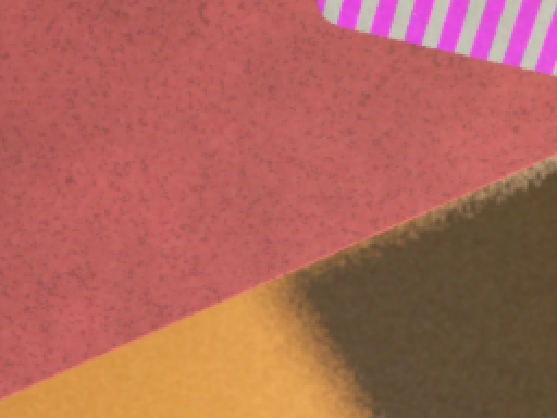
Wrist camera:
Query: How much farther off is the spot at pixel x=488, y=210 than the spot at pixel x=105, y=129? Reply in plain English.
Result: Around 34.1in deeper.
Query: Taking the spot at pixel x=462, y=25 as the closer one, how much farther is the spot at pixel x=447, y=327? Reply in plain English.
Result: The spot at pixel x=447, y=327 is farther by 38.4in.
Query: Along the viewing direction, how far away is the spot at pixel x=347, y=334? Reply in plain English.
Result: Depth: 57.0in.
